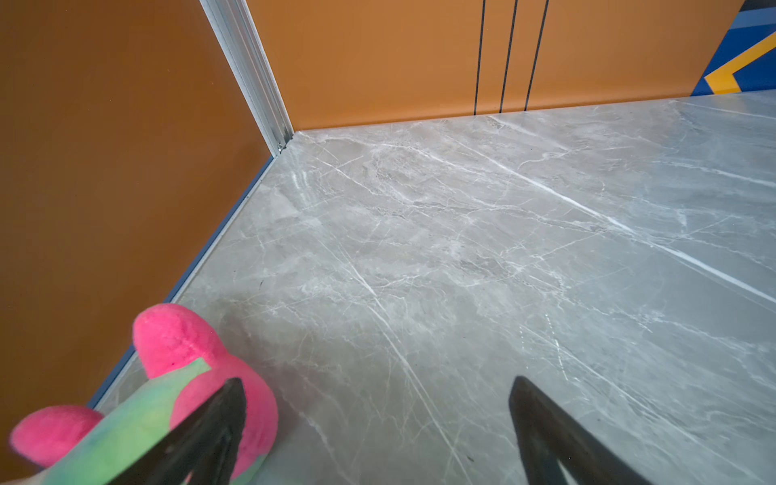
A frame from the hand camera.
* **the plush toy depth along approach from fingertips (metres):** 0.006
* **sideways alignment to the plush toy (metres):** left by 0.130
